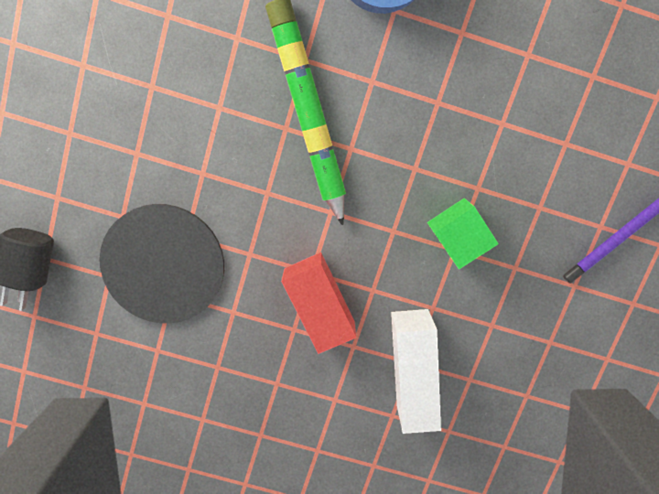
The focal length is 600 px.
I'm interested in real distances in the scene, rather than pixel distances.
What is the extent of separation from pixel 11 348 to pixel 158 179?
6.61 inches

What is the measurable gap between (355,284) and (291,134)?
112mm

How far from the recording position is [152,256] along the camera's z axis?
411mm

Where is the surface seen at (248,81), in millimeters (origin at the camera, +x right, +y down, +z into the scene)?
(-52, -106, 385)

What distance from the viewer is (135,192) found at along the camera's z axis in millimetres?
404

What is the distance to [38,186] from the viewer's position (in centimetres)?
40.3

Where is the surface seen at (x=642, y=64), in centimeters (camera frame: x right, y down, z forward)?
(20.0, -11.6, 38.3)

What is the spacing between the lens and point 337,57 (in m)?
0.381

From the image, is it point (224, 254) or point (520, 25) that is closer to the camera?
point (520, 25)

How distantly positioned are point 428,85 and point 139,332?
0.263m

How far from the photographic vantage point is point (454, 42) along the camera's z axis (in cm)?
37.9

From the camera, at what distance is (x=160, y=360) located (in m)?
0.436

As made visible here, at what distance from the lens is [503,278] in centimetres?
42.0

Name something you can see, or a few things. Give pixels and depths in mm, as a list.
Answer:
- cube (462, 232): 381 mm
- pen (612, 242): 405 mm
- charger (24, 262): 387 mm
- coaster (162, 263): 413 mm
- block (318, 303): 394 mm
- marker (307, 104): 373 mm

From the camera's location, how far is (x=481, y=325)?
0.429m

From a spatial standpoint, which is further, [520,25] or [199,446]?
[199,446]

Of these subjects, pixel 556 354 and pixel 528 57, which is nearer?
pixel 528 57

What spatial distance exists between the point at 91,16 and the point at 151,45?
0.040m
